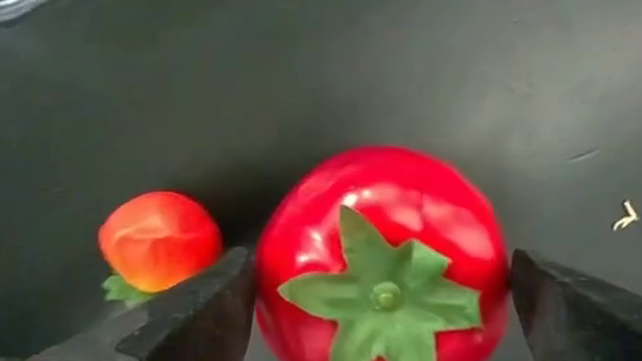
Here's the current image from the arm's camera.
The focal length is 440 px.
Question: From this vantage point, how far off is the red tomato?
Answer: The camera is 9.4 cm from the red tomato.

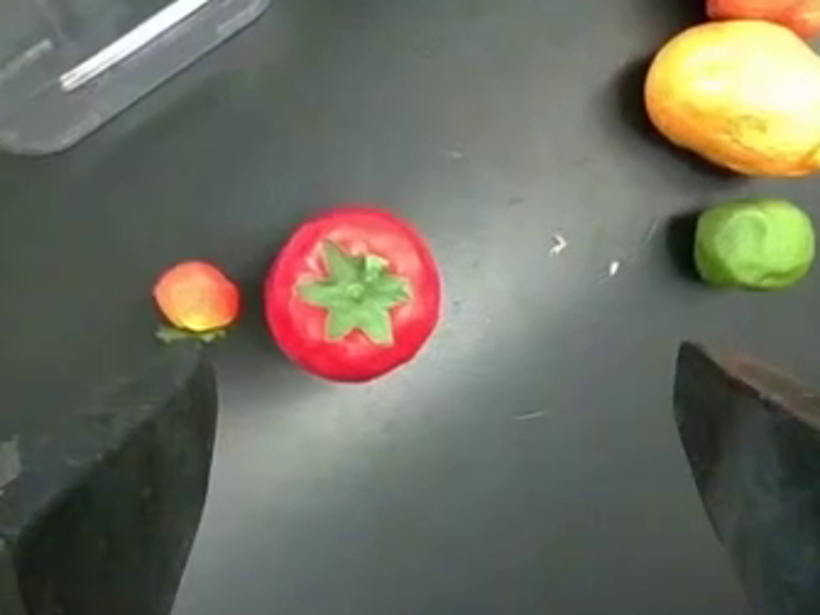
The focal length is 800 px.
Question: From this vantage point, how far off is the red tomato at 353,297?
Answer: The camera is 29.2 cm from the red tomato at 353,297.

